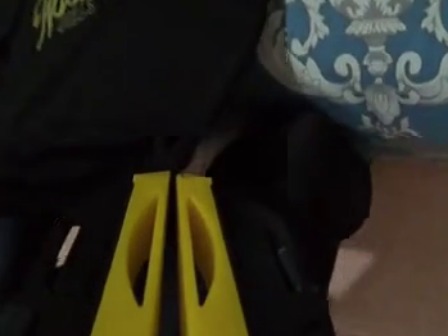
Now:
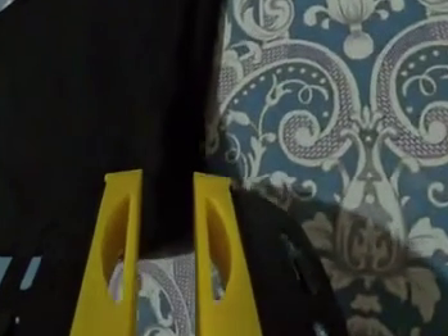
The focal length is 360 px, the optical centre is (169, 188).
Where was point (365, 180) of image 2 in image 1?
out of view
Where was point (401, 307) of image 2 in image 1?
out of view
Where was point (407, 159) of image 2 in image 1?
out of view
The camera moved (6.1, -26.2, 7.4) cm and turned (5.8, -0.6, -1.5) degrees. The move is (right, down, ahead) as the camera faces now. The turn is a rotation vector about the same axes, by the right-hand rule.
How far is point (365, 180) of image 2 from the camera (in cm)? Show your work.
Same point in image 1: out of view, so can't triangulate
Depth ~ 18.4 cm
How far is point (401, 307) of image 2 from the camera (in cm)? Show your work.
Same point in image 1: out of view, so can't triangulate
Depth ~ 16.3 cm
